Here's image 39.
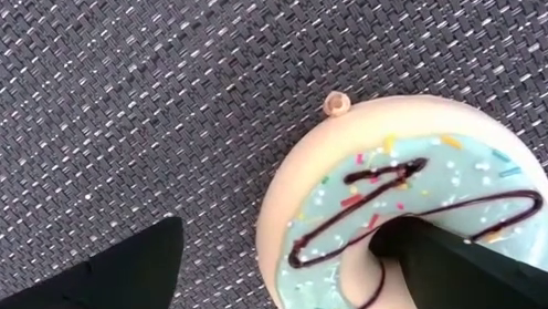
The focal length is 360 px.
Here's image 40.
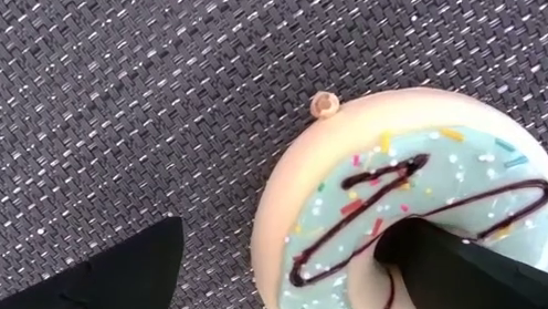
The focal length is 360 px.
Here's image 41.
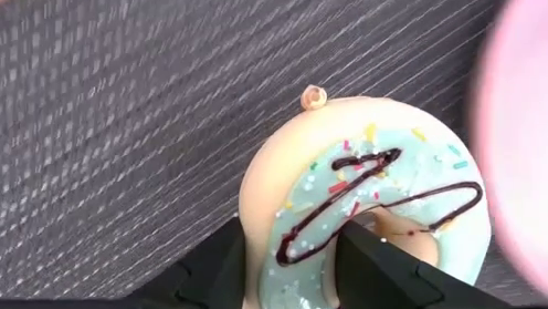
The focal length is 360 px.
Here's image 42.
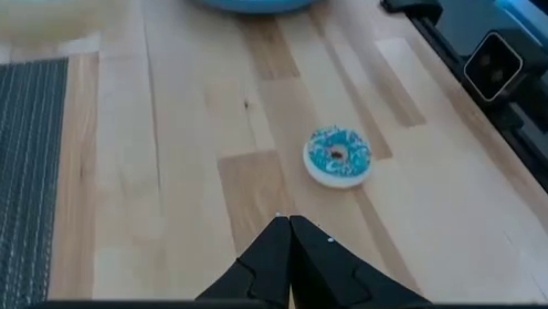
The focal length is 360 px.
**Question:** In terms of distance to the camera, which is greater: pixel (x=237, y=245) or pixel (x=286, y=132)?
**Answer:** pixel (x=286, y=132)

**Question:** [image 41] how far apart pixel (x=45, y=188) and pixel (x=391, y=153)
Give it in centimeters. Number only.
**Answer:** 13.8

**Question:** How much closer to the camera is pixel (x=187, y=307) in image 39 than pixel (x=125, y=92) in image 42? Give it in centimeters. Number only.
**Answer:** 16.9

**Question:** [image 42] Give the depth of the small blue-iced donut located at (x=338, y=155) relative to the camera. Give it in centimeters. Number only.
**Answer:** 25.7

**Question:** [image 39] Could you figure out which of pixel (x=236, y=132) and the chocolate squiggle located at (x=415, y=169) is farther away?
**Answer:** pixel (x=236, y=132)

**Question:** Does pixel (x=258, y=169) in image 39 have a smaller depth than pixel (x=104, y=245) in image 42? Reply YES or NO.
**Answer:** YES

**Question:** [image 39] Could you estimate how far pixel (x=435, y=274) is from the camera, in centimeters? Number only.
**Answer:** 8.6

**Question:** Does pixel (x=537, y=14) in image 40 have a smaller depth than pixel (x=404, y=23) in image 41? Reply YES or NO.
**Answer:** YES

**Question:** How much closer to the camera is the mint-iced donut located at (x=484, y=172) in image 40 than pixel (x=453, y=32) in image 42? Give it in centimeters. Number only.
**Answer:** 30.7

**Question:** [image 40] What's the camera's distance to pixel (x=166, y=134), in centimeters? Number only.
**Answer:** 10.5

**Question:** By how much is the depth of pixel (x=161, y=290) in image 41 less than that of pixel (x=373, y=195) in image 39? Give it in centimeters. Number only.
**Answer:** 2.9

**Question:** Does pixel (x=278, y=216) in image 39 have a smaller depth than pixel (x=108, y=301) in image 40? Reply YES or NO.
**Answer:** NO

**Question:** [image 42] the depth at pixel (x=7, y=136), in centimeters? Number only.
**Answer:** 26.5

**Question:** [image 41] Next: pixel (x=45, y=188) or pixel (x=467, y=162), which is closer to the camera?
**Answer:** pixel (x=467, y=162)

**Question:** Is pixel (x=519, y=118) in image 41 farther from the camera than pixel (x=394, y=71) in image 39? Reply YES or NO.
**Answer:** YES

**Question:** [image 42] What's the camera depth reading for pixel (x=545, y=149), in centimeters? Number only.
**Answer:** 28.4

